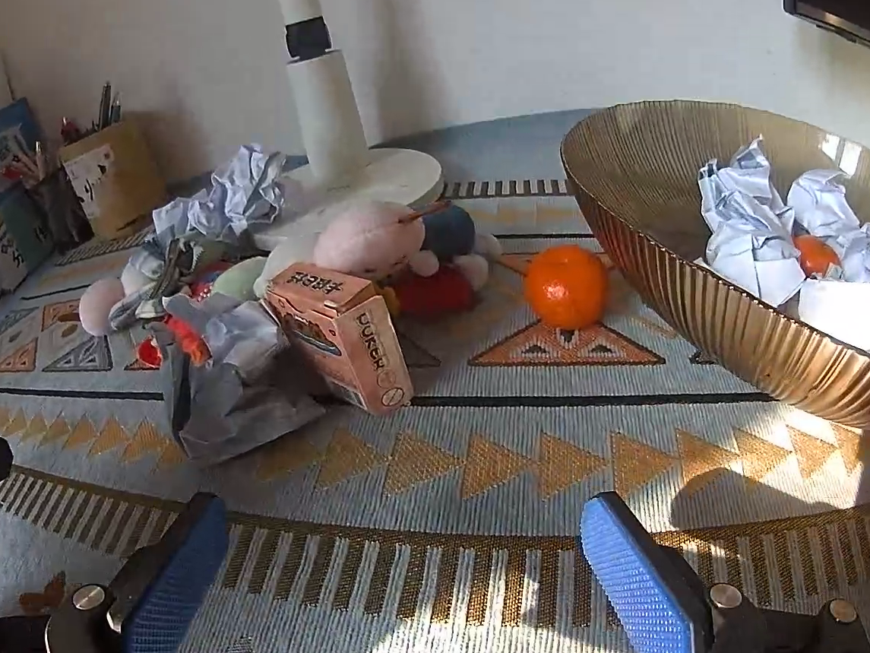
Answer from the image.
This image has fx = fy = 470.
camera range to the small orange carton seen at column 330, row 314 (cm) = 15.3
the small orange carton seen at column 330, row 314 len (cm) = 6.8
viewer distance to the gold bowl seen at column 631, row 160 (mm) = 236
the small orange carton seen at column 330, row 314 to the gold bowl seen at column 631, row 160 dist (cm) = 20.9
